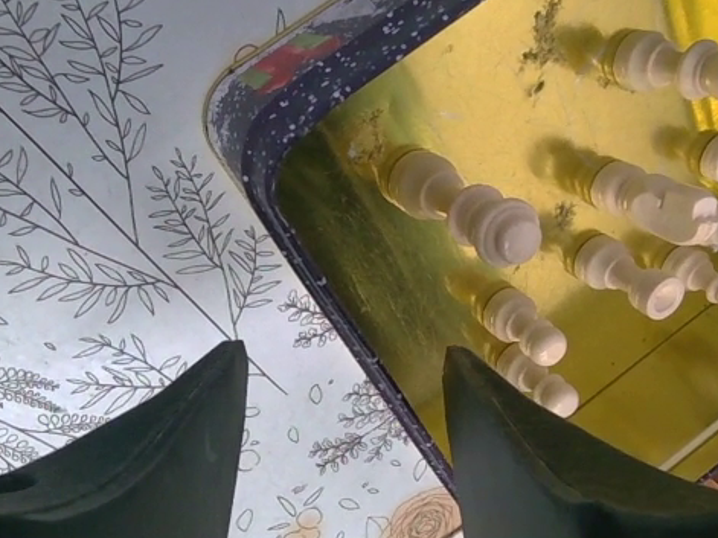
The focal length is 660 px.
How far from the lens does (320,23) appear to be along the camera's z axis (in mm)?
142

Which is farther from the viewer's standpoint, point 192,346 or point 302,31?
point 192,346

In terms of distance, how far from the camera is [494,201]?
142 mm

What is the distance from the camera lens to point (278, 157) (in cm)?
10.8

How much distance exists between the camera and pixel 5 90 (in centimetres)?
13.6

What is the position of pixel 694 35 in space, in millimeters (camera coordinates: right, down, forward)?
(100, -70, 195)

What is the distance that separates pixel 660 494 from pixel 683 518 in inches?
1.09

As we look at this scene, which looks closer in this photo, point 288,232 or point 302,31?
point 288,232

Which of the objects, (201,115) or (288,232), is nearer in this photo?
(288,232)

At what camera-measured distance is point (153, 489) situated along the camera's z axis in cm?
7.7

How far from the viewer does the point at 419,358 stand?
0.643 ft

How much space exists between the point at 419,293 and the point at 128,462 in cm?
12.7

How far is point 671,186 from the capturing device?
182 millimetres

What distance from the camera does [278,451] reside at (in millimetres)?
202

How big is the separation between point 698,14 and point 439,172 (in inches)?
3.91

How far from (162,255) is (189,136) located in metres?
0.03

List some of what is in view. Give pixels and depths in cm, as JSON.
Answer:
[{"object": "yellow-lined tin", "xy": [439, 86], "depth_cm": 17.2}]

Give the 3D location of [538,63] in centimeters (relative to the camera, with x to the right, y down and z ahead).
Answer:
(4.9, -5.7, 18.1)
